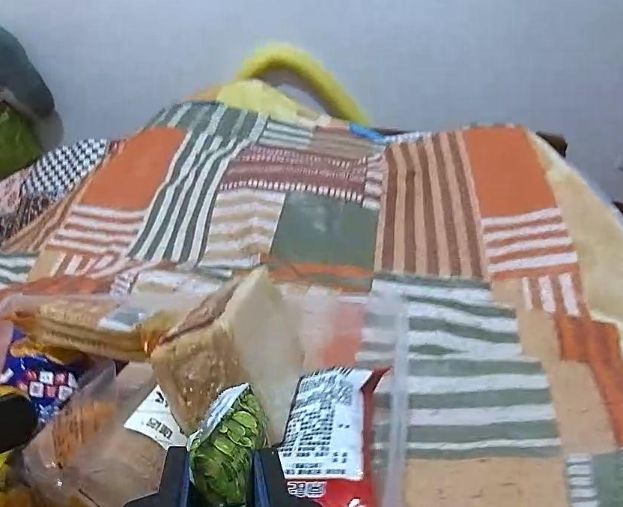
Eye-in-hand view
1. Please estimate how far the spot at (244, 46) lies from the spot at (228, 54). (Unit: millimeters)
62 mm
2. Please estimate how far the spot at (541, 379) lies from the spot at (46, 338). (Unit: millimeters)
290 mm
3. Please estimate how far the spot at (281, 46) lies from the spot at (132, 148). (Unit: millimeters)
918 mm
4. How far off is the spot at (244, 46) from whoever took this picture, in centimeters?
The camera is 143.0 cm from the spot at (244, 46).
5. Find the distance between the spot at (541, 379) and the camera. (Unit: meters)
That's 0.252 m.
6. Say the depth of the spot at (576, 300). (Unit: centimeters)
About 40.6 cm from the camera.
